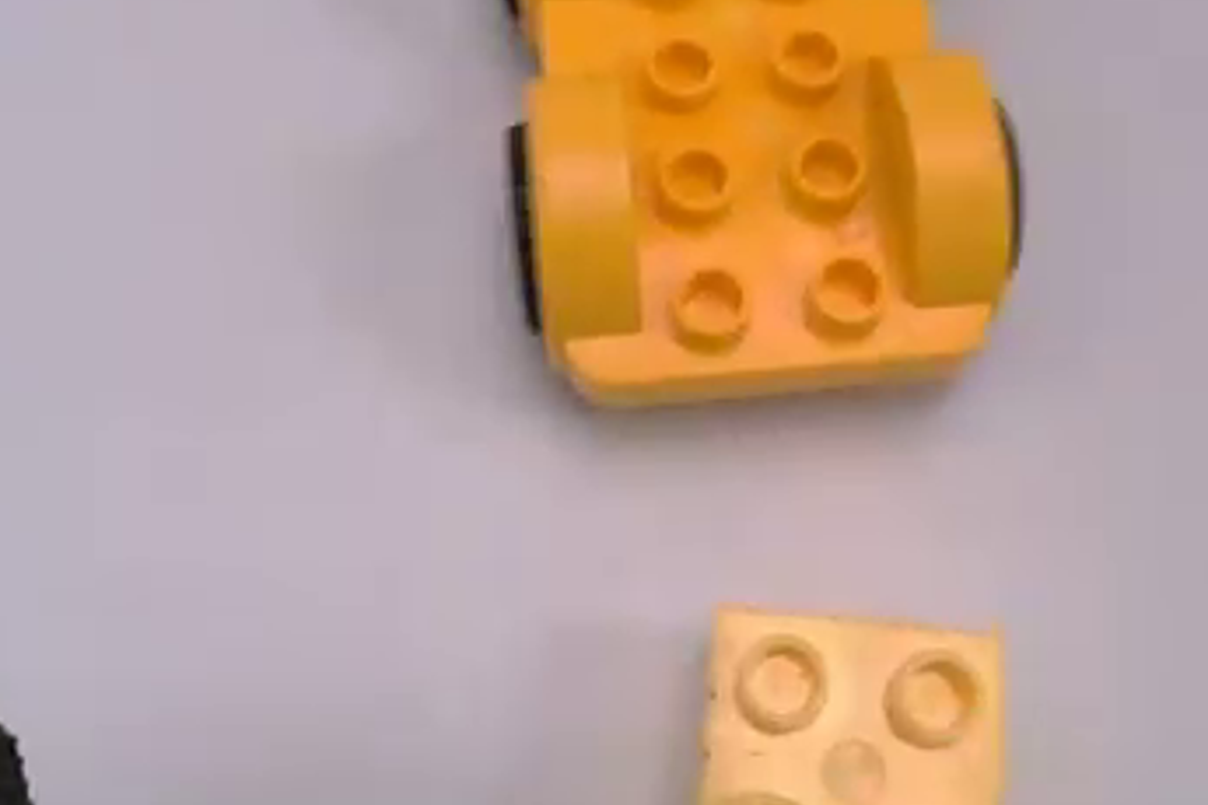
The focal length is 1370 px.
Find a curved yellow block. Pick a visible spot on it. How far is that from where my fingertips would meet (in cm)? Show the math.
Where the fingertips would meet: at (691, 789), depth ~ 9.5 cm
Curved yellow block: at (940, 141), depth ~ 15.6 cm
Forward = object depth - fingertip depth = 15.6 - 9.5 = 6.1 cm
Right of the fingertips ~ 2.9 cm
Down from the fingertips ~ -5.2 cm
Straight-line distance = sqrt(forward**2 + right**2 + down**2) = sqrt(6.1**2 + 2.9**2 + (-5.2)**2) = 8.5 cm
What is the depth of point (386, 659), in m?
0.162
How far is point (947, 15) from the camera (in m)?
0.202
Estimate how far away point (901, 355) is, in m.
0.159
